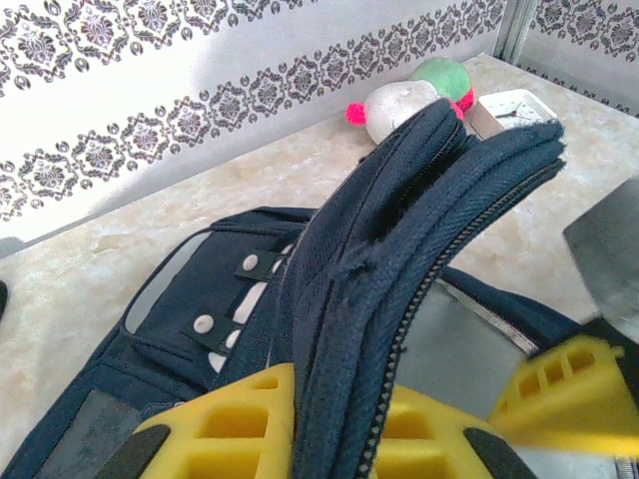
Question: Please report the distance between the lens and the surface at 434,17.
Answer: 645 mm

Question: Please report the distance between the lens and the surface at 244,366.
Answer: 273 mm

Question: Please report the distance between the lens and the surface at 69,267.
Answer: 459 mm

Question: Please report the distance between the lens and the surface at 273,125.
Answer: 597 mm

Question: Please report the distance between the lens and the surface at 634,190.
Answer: 102 mm

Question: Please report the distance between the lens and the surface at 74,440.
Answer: 268 mm

